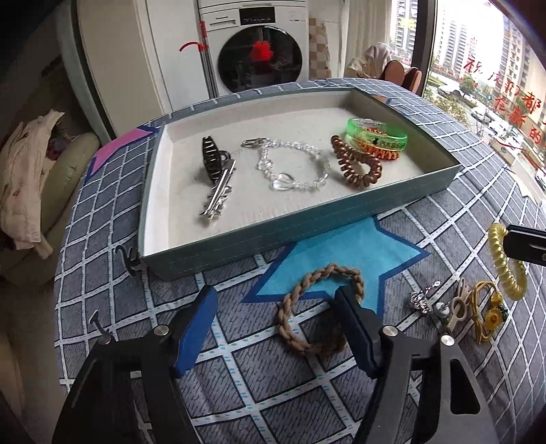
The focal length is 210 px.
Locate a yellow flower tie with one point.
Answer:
(488,315)

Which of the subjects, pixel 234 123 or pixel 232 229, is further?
pixel 234 123

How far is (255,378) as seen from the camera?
9.8 centimetres

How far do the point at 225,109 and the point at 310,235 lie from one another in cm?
21.0

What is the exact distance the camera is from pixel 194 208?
0.17 meters

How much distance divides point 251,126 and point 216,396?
27.6 cm

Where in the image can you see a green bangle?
[375, 136]

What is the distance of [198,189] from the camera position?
18.3 centimetres

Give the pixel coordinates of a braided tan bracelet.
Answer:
(319, 314)

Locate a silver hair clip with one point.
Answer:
(218, 194)

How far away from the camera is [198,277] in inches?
5.36

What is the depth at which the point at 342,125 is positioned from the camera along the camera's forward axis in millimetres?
239

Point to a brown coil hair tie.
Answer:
(355,162)

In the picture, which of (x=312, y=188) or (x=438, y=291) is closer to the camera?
(x=438, y=291)

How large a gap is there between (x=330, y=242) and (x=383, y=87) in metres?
0.50

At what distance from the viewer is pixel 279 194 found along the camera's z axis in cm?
17.1

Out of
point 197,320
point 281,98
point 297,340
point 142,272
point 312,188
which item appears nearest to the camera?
point 197,320

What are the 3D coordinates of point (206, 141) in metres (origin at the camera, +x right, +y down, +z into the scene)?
(-0.061, -0.082, 0.168)

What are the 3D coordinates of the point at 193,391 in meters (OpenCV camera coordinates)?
(-0.049, 0.094, 0.093)

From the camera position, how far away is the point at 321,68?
105.4 centimetres

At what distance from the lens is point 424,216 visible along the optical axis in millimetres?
155

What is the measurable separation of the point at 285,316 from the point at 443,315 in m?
0.11

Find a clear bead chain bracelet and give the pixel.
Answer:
[290,167]
